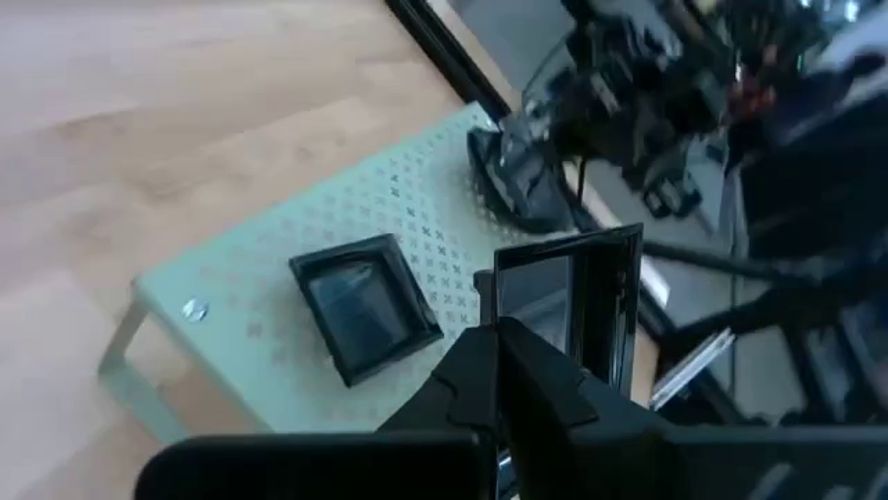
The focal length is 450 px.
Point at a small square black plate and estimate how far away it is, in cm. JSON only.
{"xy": [375, 317], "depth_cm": 22.3}
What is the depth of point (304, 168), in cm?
43.6
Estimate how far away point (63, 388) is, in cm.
25.1
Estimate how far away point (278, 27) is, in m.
0.504
